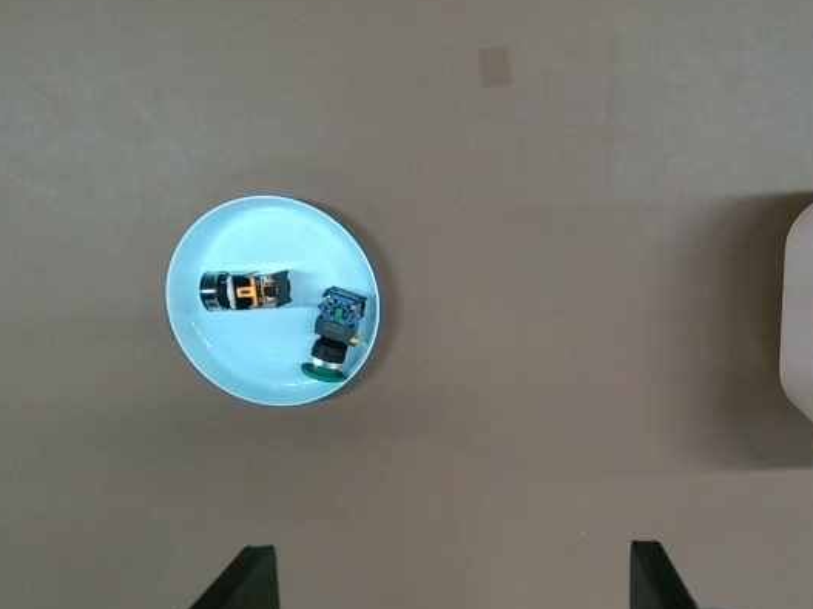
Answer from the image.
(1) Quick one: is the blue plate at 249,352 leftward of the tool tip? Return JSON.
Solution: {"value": true}
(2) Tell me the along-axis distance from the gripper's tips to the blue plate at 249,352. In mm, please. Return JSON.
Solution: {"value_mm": 378}
